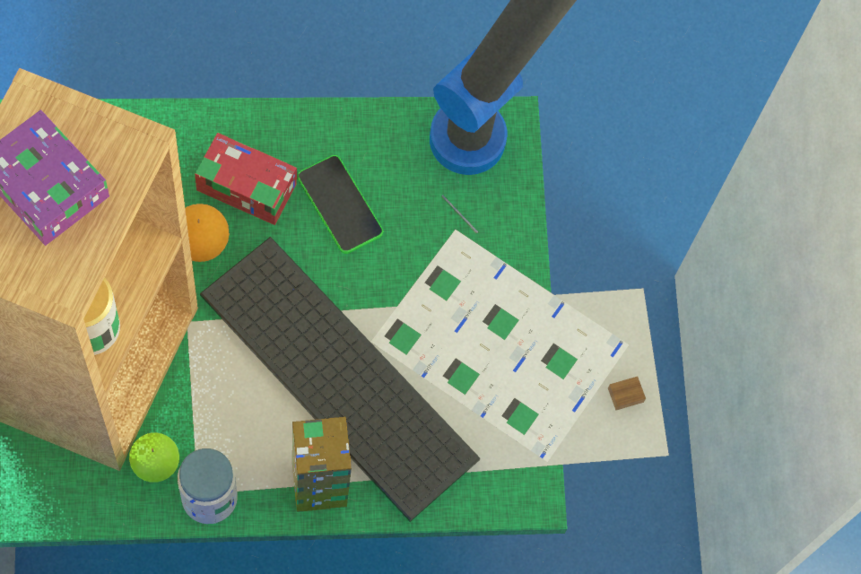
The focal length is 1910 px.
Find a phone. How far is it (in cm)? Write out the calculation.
Position in the image: (340, 204)
Endpoints: (316, 163), (364, 245)
Span in pixels = sqrt((364 - 316)**2 + (245 - 163)**2) = 95 px
True span ~ 14.2 cm
Depth = focal length * true span / span in pixels = 1910 * 14.2 / 95 = 285.5 cm
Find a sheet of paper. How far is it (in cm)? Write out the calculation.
Position in the image: (500, 344)
Endpoints: (414, 285), (587, 403)
Span in pixels = sqrt((587 - 414)**2 + (403 - 285)**2) = 209 px
True span ~ 29.5 cm
Depth = focal length * true span / span in pixels = 1910 * 29.5 / 209 = 269.6 cm
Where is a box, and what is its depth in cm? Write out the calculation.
Position in the image: (47, 178)
Endpoints: (11, 207), (76, 148)
Span in pixels = sqrt((76 - 11)**2 + (207 - 148)**2) = 88 px
True span ~ 9.4 cm
Depth = focal length * true span / span in pixels = 1910 * 9.4 / 88 = 204.0 cm
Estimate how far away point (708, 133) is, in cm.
368.6
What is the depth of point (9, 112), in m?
2.112
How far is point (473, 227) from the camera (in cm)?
272.8
